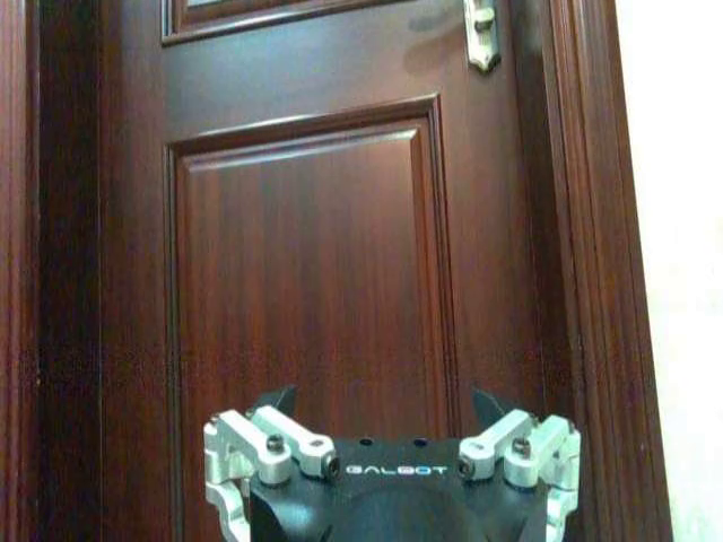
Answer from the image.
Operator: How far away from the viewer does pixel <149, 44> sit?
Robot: In camera coordinates, pixel <149, 44> has a depth of 63.9 cm.
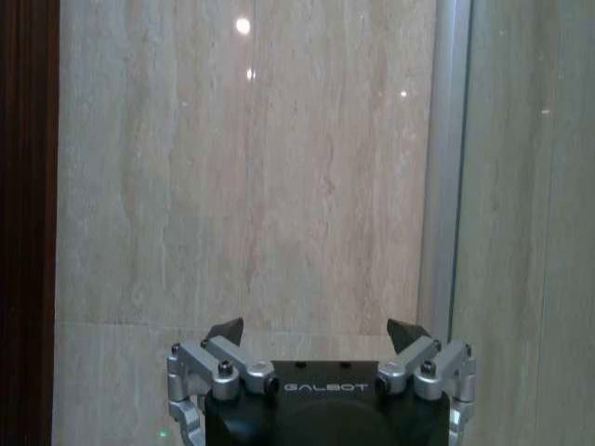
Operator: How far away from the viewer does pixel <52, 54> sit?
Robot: In camera coordinates, pixel <52, 54> has a depth of 37.2 cm.
